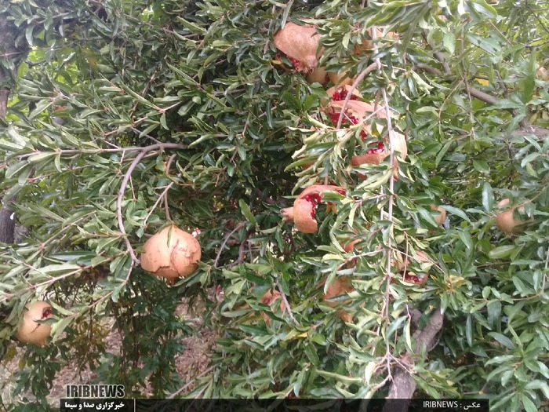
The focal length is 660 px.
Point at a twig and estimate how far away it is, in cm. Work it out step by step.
Location: (125, 182)
Edges: (132, 259), (149, 146)
Size in pixels = √((149 − 132)² + (259 − 146)²) = 114 px
True size ≈ 18.1 cm
Depth = focal length × true size / size in pixels = 660 × 18.1 / 114 = 104.8 cm
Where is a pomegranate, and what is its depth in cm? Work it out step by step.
Location: (171, 253)
Edges: (141, 257), (199, 249)
Size in pixels = √((199 − 141)² + (257 − 249)²) = 59 px
True size ≈ 8.9 cm
Depth = focal length × true size / size in pixels = 660 × 8.9 / 59 = 99.6 cm
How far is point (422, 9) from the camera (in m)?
0.657
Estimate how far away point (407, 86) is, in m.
0.857
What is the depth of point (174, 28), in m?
1.219
